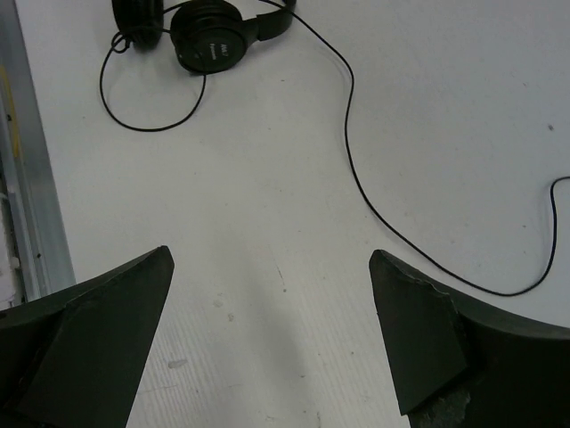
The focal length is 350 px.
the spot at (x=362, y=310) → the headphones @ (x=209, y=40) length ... 11 inches.
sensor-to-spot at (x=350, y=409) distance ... 10 inches.
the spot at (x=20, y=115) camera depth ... 13 inches.
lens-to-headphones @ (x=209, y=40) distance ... 12 inches.
